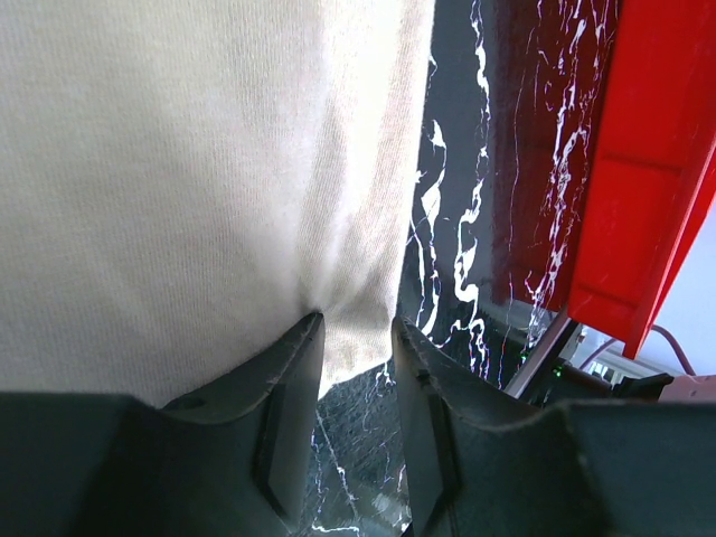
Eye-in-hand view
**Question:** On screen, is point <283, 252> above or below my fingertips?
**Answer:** above

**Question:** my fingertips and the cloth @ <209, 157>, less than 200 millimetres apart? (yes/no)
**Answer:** yes

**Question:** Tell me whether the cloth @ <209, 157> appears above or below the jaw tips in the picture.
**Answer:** above

